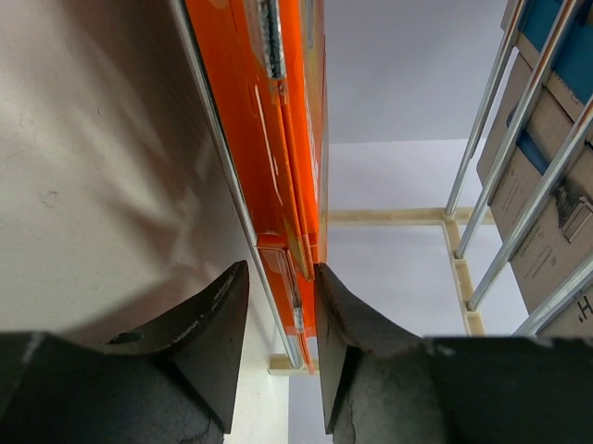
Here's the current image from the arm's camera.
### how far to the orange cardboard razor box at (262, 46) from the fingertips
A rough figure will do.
Approximately 4 in

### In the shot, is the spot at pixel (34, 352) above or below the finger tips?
Below

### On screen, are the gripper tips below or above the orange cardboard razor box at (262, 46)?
Below

